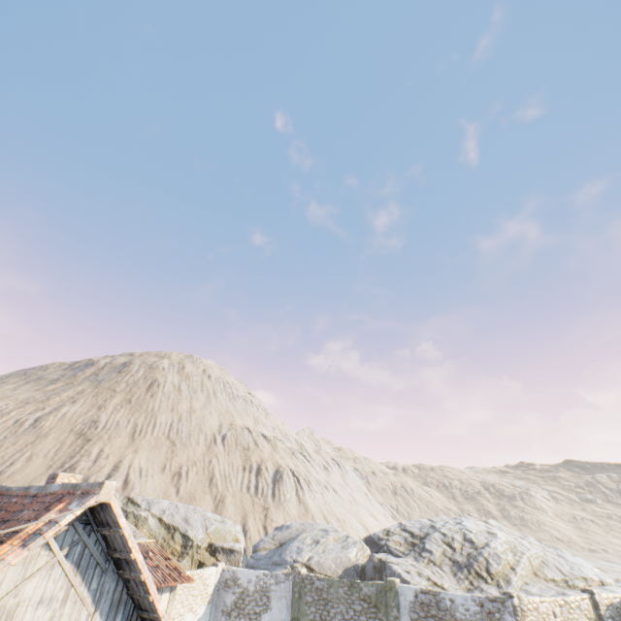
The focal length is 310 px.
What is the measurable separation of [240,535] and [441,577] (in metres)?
17.0

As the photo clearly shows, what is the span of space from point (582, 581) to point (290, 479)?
38482 millimetres

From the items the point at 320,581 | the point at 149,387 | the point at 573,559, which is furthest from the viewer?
the point at 149,387

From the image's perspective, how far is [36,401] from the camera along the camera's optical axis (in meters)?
58.4

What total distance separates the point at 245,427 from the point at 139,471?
27.2 m

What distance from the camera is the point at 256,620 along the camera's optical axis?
19.6 m

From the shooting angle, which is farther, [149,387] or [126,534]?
[149,387]

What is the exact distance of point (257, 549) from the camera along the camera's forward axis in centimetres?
2580

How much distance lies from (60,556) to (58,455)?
53.5 m

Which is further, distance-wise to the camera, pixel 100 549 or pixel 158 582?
pixel 158 582

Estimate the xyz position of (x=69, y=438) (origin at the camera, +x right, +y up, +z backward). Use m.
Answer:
(-38.03, -20.12, -48.97)

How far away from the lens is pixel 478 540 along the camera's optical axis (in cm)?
2470

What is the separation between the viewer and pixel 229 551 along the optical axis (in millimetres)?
23375

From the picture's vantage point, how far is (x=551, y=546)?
27203mm

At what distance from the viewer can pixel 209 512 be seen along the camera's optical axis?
2761cm

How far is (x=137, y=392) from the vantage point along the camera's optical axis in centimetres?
6619

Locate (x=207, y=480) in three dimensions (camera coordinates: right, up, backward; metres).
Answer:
(-16.01, -26.38, -48.09)

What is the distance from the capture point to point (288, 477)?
52094 millimetres

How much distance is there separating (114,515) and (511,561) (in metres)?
29.2

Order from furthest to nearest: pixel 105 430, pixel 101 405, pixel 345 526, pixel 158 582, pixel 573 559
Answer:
pixel 101 405
pixel 105 430
pixel 345 526
pixel 573 559
pixel 158 582

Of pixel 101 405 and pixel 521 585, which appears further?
pixel 101 405

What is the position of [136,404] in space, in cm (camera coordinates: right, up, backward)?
(-3476, -1869, -6197)

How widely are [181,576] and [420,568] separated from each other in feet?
49.8
